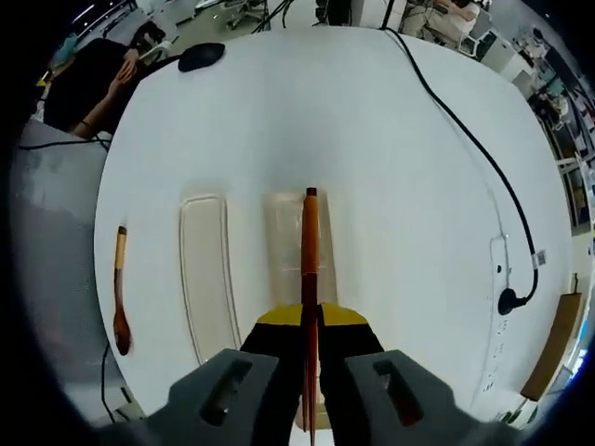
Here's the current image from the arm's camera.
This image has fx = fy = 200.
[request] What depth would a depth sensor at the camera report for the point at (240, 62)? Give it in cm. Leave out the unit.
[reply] 22.5
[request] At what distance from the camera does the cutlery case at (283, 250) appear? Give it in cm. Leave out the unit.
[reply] 16.3
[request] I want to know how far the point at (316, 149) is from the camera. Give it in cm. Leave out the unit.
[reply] 18.6
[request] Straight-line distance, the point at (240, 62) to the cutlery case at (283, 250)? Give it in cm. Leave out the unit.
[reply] 29.2
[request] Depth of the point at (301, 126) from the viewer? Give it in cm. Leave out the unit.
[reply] 19.2
